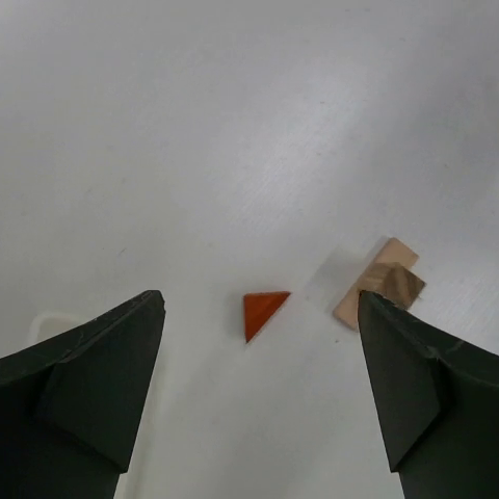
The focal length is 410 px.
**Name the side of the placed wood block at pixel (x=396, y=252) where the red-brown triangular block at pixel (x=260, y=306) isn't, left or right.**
right

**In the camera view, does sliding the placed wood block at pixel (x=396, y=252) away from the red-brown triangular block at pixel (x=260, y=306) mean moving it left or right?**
right

